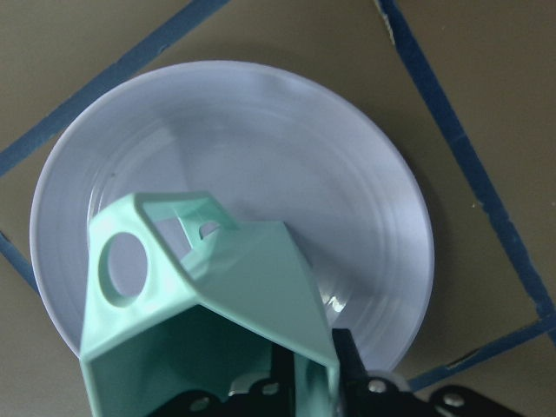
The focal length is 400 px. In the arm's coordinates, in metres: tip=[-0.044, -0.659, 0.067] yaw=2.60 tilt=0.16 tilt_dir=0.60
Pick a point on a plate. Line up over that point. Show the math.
Plate: pixel (255, 135)
Going straight down, the gripper lands at: (311, 354)
Gap right in the image ≈ -0.026 m
Gap up in the image ≈ 0.082 m
Image right, in the arm's axes = (cos(yaw), sin(yaw)) = (cos(2.60), sin(2.60)) = (-0.857, 0.516)
Image up, in the arm's axes = (-sin(yaw), cos(yaw)) = (-0.516, -0.857)
Move = gap right * image right + gap up * image up = -0.026 * (-0.857, 0.516) + 0.082 * (-0.516, -0.857) = (-0.020, -0.084) m
New position = tip + move = (-0.044, -0.659) + (-0.020, -0.084) = (-0.064, -0.743) m
Distance to move = sqrt((-0.020)^2 + (-0.084)^2) = 0.086 m
Already lined up (within 0.02 m)? 0.086 >= 0.02, so no
